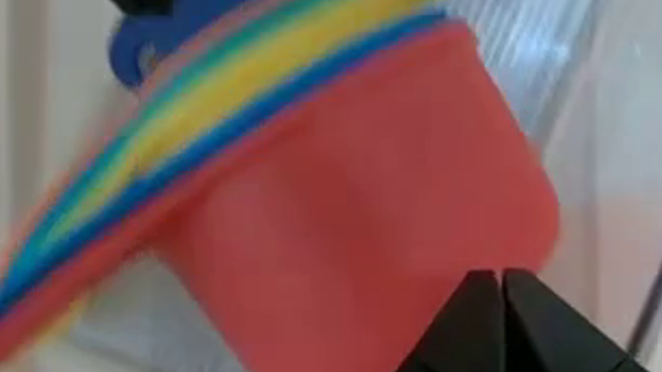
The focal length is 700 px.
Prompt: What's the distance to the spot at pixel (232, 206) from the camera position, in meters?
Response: 0.127m.

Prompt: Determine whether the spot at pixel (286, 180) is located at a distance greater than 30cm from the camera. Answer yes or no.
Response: No.

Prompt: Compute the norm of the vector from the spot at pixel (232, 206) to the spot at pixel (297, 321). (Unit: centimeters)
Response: 2.4cm.

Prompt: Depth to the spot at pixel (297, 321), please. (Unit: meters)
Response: 0.129m.

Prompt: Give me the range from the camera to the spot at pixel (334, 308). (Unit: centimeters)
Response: 12.8cm.

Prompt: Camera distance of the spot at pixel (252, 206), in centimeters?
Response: 12.6cm.

